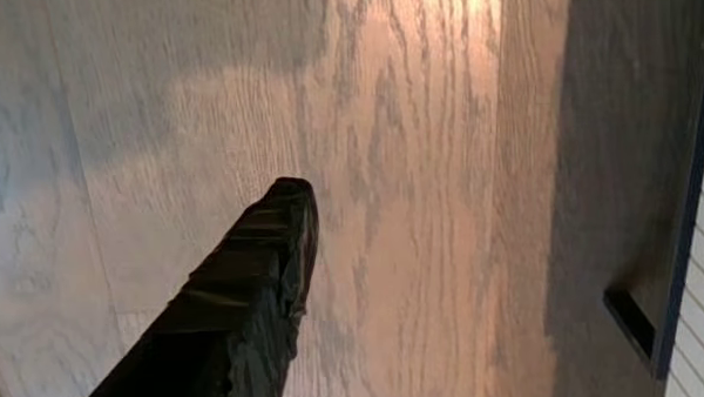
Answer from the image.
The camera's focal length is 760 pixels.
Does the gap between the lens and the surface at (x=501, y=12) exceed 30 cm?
Yes

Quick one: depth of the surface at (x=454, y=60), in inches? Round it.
Roughly 19 in

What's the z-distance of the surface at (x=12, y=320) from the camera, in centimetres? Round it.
Roughly 54 cm

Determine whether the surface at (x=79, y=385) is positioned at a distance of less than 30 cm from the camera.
No

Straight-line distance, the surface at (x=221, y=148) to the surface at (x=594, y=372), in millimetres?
Roughly 349 mm

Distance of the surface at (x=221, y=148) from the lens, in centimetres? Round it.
Roughly 50 cm

